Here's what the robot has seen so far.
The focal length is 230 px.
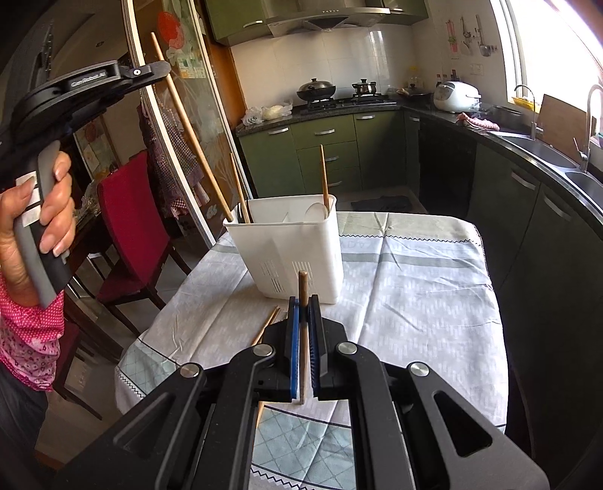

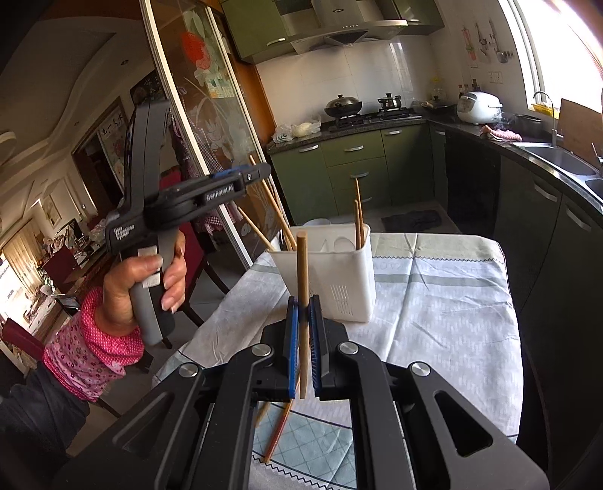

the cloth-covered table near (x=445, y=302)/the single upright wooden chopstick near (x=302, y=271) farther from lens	cloth-covered table
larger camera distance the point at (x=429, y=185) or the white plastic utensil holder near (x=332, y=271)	point at (x=429, y=185)
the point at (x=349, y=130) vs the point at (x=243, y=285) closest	point at (x=243, y=285)
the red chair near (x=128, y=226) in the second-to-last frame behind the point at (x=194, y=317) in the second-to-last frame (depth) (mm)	477
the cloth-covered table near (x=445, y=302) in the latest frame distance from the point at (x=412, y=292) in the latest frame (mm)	66
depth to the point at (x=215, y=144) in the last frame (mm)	1031
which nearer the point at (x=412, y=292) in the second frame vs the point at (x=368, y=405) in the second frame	point at (x=368, y=405) in the second frame
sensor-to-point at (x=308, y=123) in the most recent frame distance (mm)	1782
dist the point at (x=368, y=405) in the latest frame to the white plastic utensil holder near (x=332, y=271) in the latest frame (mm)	258
